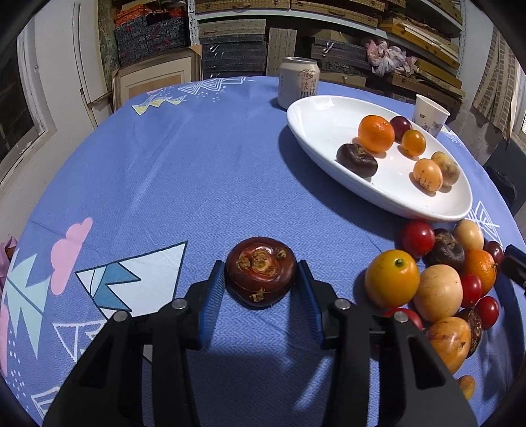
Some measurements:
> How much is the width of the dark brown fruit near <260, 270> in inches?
1.6
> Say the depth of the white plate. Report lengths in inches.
9.5
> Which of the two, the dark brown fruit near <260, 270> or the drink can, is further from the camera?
drink can
